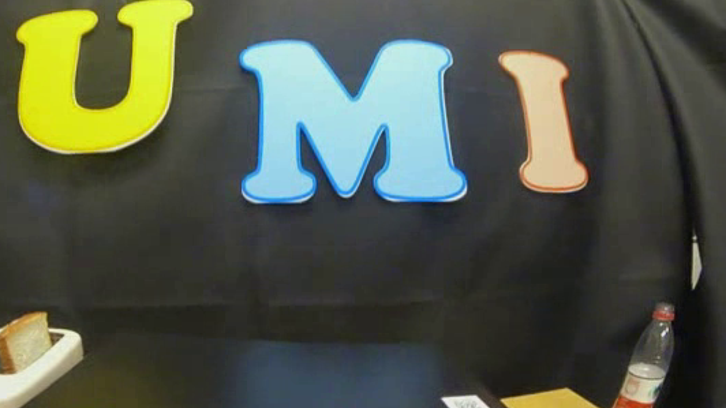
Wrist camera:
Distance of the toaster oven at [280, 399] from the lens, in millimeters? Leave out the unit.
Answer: 262
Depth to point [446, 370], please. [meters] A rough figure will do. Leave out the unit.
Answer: 0.33
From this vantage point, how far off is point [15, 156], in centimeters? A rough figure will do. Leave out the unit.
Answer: 53
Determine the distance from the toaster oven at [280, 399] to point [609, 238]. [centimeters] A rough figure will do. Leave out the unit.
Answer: 73
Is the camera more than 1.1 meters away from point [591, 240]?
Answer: No.
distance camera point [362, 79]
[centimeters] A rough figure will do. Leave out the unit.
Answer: 68
